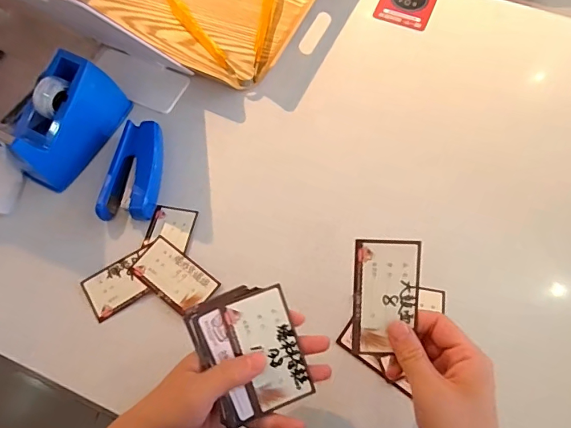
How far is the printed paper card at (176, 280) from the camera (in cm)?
44.7
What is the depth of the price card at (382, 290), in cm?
32.6
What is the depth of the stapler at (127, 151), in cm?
48.2
